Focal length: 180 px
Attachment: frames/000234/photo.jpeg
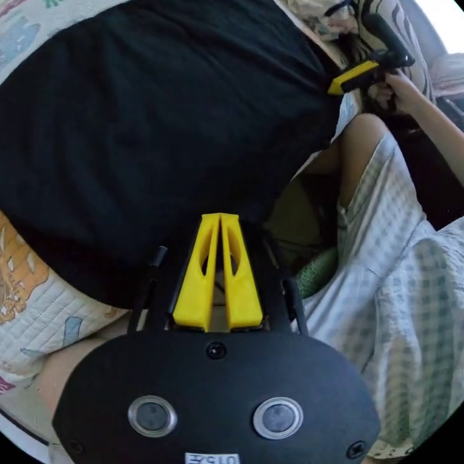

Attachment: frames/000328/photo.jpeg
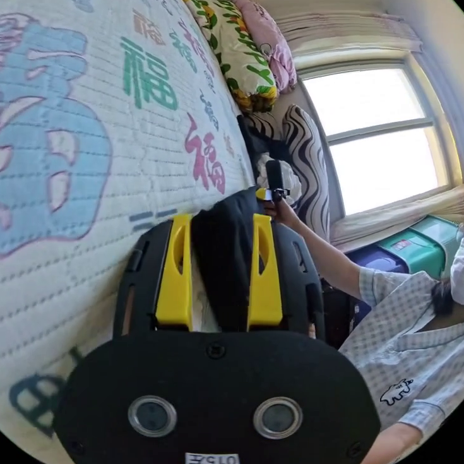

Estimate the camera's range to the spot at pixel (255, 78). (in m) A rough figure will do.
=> 0.70
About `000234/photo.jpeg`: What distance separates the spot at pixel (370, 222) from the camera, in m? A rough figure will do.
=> 0.26
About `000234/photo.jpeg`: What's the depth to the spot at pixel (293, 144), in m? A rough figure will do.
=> 0.22
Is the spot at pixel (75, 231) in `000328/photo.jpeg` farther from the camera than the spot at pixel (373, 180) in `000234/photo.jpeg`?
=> no
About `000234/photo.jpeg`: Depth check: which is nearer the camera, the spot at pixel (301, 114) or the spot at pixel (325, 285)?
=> spot at pixel (301, 114)
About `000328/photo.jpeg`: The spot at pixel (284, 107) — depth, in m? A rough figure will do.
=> 1.12
